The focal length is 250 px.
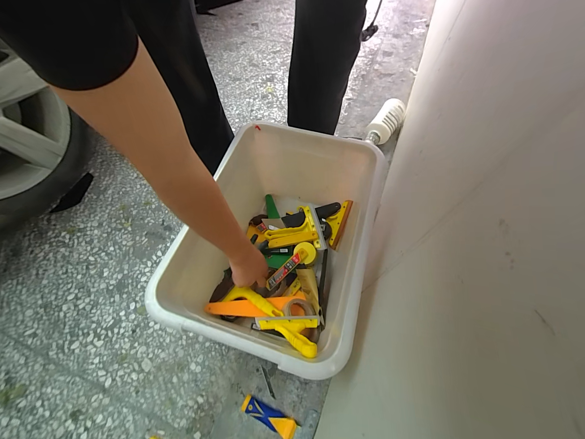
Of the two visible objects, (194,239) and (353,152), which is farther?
(353,152)

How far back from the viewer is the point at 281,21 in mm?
1337

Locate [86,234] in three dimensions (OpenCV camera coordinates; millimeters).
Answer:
(-622, 45, 744)

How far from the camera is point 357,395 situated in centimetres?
48.6

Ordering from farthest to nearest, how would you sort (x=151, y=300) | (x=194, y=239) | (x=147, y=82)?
(x=194, y=239) → (x=151, y=300) → (x=147, y=82)

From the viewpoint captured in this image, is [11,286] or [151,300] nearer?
[151,300]

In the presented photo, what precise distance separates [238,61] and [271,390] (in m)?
1.286

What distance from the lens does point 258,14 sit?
4.477 ft

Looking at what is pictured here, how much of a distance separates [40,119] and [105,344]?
2.182 feet

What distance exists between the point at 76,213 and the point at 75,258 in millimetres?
154

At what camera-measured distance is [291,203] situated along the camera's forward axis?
764 mm

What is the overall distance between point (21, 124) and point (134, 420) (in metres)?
0.813

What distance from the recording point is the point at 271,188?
72.3 centimetres

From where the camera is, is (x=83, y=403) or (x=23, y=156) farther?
(x=23, y=156)

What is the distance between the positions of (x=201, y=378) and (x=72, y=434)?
0.278 m

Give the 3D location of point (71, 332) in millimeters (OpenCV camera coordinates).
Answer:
(-559, 284, 621)

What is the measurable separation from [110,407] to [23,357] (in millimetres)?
269

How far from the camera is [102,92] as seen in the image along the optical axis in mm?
214

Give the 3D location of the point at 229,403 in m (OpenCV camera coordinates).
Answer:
(-0.138, 0.404, 0.541)

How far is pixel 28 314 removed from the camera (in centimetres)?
64.6

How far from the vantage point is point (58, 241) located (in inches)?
28.94

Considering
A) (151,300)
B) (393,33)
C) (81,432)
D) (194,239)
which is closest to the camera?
(151,300)

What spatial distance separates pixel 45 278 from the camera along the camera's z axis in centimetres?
68.8
